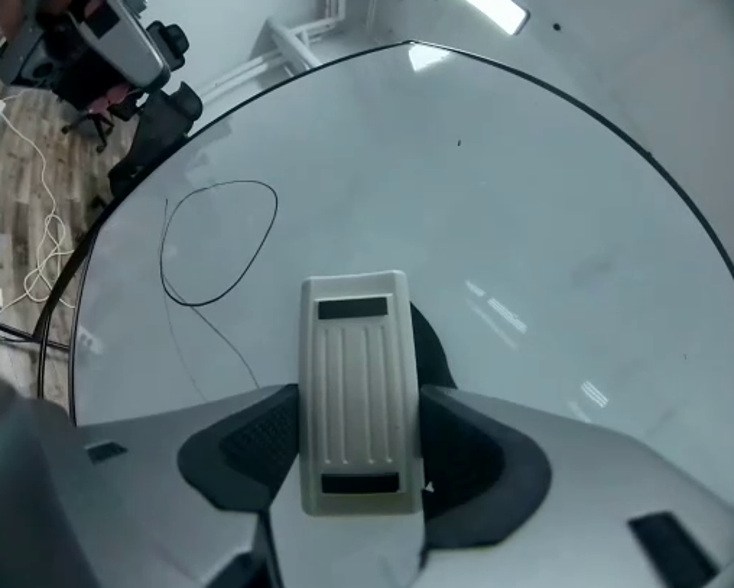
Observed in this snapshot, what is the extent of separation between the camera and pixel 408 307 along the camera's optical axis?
96 mm

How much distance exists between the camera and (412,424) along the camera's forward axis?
78mm

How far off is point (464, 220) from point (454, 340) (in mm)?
82

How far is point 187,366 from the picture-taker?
0.14 metres

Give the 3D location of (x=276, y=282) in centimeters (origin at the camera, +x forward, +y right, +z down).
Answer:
(14.8, -6.4, -0.8)

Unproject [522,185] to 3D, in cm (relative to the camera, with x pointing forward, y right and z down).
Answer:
(14.1, 12.3, -8.4)

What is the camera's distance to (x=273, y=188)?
18.6cm

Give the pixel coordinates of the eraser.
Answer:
(354, 392)

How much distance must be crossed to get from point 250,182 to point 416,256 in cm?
19.2

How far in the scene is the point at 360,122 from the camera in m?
0.20

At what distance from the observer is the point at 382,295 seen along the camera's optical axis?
0.10 meters

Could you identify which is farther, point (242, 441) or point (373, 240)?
point (373, 240)

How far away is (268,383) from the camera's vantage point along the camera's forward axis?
0.12 meters

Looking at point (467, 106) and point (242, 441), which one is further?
point (467, 106)

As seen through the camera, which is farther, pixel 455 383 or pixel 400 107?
pixel 400 107

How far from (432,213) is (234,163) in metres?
0.25

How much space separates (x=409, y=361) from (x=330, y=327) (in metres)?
0.04

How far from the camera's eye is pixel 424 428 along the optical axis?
0.08 meters
